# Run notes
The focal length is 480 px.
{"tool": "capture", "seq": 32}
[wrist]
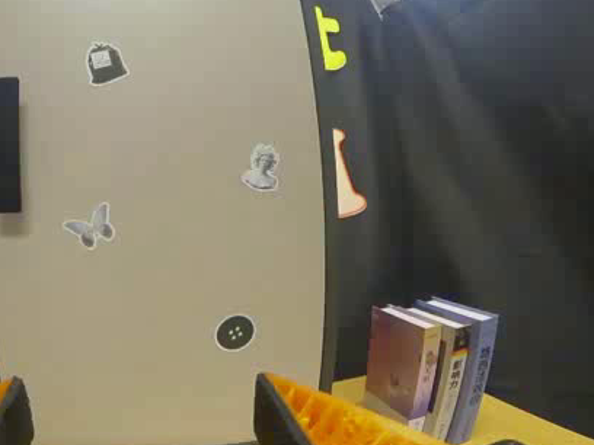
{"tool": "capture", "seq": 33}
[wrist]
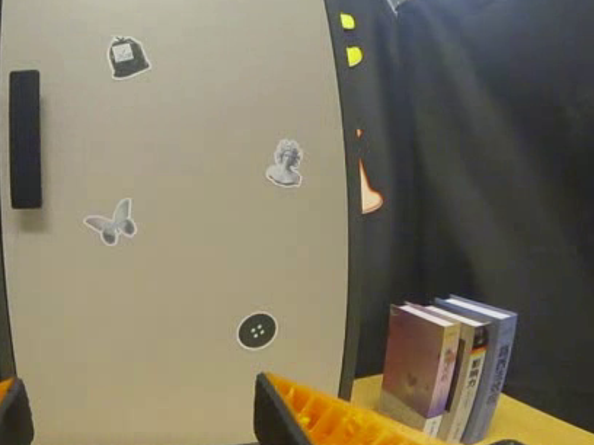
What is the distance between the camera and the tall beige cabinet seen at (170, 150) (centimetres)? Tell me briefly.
It's about 42.9 centimetres away.
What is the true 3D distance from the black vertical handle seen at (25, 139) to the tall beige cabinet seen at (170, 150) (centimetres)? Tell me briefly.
Around 13.6 centimetres.
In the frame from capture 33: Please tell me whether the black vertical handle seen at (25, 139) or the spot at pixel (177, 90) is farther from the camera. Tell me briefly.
That's the spot at pixel (177, 90).
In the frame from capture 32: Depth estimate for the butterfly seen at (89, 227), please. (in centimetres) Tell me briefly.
About 41.6 centimetres from the camera.
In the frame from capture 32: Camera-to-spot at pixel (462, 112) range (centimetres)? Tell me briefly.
Looks like 124.8 centimetres.
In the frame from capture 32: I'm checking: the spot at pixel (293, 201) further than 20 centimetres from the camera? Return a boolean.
true
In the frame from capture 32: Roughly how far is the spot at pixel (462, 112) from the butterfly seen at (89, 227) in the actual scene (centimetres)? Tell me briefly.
Roughly 111.9 centimetres in a straight line.
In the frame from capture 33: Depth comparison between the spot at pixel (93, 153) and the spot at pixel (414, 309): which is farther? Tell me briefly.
I think the spot at pixel (414, 309).
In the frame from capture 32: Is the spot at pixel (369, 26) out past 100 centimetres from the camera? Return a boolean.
true
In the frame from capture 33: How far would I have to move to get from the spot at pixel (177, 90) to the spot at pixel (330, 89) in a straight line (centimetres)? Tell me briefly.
About 15.9 centimetres.
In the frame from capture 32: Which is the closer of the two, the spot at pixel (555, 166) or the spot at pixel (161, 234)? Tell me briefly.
The spot at pixel (161, 234), I think.
